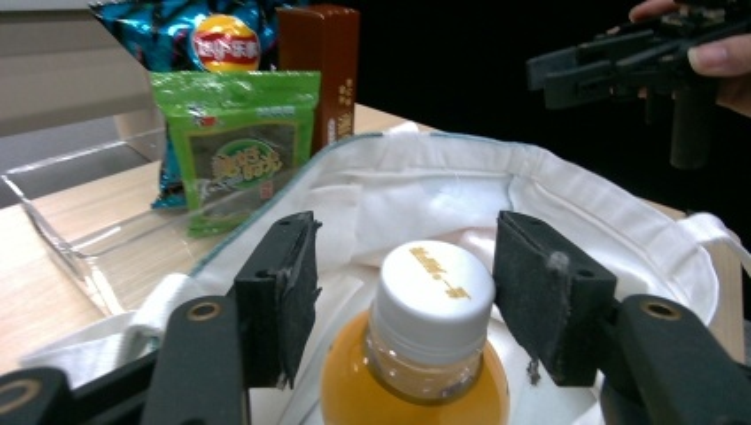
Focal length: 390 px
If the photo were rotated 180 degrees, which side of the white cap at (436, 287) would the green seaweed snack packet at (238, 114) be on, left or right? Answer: right
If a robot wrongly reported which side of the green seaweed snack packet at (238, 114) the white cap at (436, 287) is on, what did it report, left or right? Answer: left
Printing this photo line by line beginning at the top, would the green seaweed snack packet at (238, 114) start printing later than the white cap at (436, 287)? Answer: no
